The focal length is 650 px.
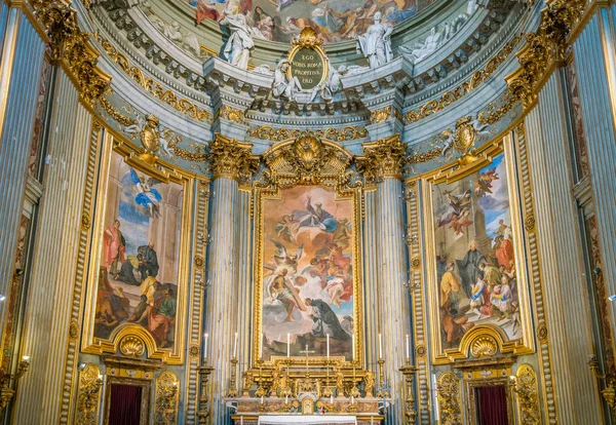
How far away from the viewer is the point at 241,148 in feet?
57.5

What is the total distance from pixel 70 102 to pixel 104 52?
2520 mm

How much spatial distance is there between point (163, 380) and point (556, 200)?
9.40 metres

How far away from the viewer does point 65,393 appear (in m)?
12.2

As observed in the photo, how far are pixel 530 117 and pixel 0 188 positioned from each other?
33.0 ft

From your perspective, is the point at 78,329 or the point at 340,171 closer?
the point at 78,329

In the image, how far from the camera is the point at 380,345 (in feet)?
52.3

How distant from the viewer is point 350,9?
64.3 feet

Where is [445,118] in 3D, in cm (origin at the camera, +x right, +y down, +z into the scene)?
(357, -245, 1691)

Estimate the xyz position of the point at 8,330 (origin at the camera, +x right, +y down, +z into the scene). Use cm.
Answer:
(-475, 187, 1030)

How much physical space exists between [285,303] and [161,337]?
3.36 metres

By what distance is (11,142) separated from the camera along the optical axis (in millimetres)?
9977

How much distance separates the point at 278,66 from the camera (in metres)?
18.8

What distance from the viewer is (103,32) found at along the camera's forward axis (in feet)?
48.6

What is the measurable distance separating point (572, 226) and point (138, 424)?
9.83 metres

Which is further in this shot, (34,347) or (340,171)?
(340,171)

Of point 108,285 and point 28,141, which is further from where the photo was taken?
point 108,285

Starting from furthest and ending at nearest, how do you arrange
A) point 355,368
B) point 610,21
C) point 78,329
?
point 355,368
point 78,329
point 610,21

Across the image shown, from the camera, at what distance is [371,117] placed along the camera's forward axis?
18031mm

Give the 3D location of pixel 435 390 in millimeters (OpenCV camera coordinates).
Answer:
(2768, 3857, 14062)

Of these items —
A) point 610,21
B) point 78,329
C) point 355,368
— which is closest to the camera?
point 610,21

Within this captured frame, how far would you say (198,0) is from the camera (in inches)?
722

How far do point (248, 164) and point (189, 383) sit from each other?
19.7 feet
